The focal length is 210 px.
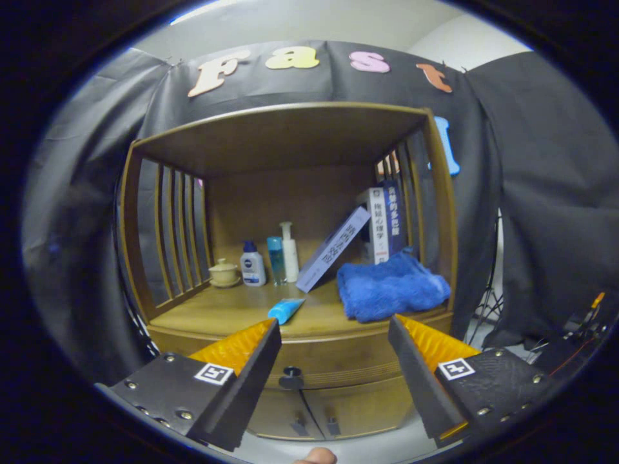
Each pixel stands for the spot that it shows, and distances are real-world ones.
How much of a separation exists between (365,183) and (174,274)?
616mm

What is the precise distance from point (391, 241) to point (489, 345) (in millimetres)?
1162

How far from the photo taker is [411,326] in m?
0.11

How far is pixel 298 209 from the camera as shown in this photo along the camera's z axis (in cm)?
63.4

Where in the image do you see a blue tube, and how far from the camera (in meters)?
(285, 310), 0.315 meters

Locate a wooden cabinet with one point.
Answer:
[175,193]

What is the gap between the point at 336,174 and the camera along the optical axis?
24.93 inches

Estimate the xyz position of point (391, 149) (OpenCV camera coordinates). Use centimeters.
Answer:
(19.7, -24.1, 46.6)

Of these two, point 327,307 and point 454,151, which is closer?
point 327,307

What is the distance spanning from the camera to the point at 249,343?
0.337ft

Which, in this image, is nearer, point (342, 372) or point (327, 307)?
point (342, 372)

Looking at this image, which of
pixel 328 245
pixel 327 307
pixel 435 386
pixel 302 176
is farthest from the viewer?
pixel 302 176

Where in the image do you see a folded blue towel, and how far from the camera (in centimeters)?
(391, 290), 28.0 centimeters

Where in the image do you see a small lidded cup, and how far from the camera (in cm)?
(224,272), 53.1 cm

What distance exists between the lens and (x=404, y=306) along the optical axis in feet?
0.86

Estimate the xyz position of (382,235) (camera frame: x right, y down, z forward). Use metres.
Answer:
(0.162, 0.008, 0.452)

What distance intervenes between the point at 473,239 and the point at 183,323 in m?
1.01

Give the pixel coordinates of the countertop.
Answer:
(220,312)

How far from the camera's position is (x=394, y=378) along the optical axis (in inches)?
10.06

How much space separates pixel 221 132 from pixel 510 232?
1174mm

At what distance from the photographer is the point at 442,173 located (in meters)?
0.27

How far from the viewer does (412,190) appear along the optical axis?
0.40m

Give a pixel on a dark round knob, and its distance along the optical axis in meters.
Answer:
(291,374), 0.246 meters
